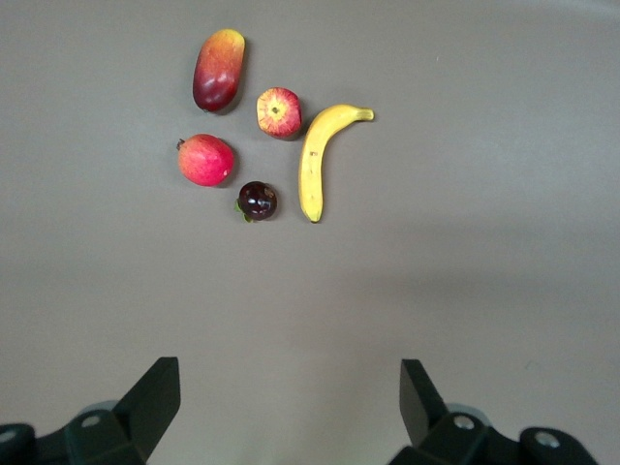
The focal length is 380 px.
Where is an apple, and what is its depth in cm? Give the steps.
Pixel: (278, 110)
Edge pixels: (279, 87), (279, 138)
Size in pixels = 138 - 87 = 51 px
Physical size: about 6.9 cm
Depth = focal length * physical size / size in pixels = 380 * 6.9 / 51 = 51.4 cm
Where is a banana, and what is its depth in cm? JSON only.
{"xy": [334, 118], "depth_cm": 55.8}
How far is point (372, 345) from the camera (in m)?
0.646
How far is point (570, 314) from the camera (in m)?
0.624
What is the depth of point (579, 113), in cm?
57.5
